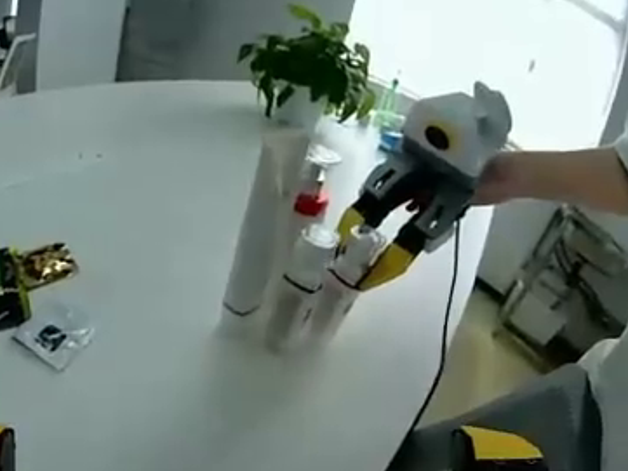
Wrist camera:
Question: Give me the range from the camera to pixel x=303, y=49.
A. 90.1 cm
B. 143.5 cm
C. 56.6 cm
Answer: A

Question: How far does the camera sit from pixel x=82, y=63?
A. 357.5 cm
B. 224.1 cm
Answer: B

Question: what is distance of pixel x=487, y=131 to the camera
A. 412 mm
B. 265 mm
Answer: B

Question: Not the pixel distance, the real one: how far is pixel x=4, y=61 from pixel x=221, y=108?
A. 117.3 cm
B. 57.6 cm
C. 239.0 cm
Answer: A

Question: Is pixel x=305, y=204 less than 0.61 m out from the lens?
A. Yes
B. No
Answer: A

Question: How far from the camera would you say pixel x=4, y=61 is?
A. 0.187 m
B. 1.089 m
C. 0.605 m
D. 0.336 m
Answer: B

